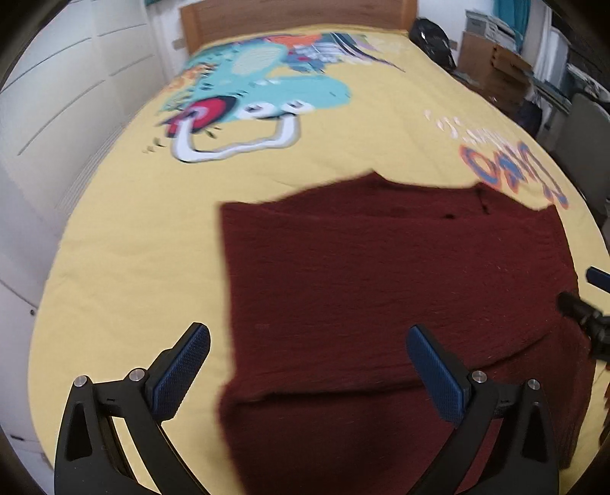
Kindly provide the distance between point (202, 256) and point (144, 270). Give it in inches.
3.4
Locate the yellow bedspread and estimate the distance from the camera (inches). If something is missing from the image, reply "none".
(133, 248), 10.4 in
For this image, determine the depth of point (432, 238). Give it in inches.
9.3
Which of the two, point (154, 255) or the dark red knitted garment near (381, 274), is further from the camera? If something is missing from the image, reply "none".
point (154, 255)
